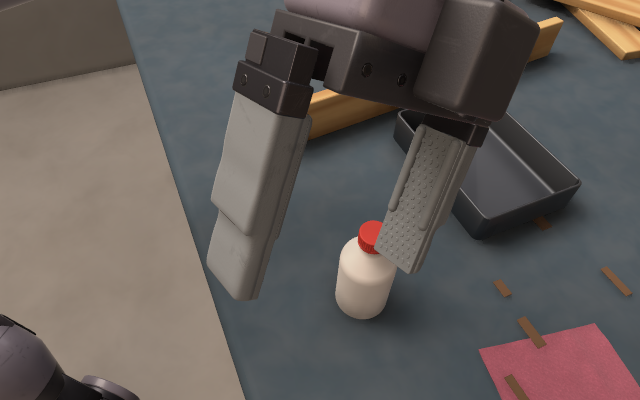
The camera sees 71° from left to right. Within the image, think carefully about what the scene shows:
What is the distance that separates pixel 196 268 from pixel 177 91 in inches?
31.46

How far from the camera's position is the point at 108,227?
1.53 meters

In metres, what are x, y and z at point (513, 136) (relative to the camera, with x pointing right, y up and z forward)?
(0.292, 0.096, 0.681)

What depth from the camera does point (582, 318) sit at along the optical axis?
20.59 inches

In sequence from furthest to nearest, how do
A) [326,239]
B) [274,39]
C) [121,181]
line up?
[121,181] > [326,239] > [274,39]

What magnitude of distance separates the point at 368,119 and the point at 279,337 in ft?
1.28

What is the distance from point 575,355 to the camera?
19.39 inches

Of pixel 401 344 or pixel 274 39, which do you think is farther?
pixel 401 344

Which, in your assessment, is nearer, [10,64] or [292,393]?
[292,393]

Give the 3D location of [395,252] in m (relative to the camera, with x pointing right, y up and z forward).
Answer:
(0.041, -0.029, 0.246)

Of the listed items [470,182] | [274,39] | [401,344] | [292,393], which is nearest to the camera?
[274,39]

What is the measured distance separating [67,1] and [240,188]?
82.17 inches

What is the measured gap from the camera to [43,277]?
139.7cm

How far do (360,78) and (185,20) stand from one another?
2.875 ft

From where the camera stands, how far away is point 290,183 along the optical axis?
0.16m

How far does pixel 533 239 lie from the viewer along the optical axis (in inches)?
23.33

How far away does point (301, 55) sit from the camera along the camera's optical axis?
140mm

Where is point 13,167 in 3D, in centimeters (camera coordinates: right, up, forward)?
(-114.2, 12.1, 168.3)

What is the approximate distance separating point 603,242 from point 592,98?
1.064ft

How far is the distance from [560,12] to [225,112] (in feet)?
2.53

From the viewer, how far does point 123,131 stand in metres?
1.83

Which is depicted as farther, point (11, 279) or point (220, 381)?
point (11, 279)

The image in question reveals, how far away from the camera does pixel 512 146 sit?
68.9 centimetres
